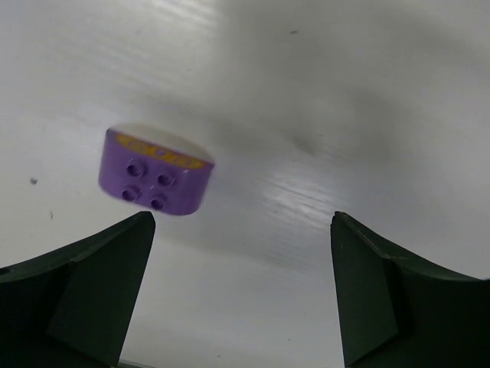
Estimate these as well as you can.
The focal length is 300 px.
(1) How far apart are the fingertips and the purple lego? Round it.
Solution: 0.05 metres away.
